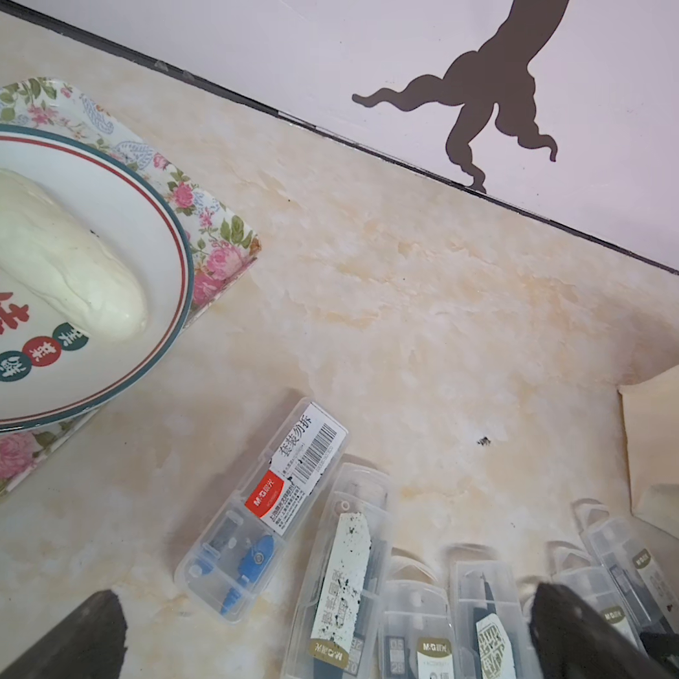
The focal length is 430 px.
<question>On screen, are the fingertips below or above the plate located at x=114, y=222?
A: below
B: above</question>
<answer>A</answer>
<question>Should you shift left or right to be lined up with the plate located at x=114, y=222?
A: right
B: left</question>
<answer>B</answer>
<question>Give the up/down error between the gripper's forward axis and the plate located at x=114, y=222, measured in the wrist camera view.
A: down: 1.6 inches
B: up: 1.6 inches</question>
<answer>B</answer>
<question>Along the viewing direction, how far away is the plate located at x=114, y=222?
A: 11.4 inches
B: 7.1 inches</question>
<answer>A</answer>
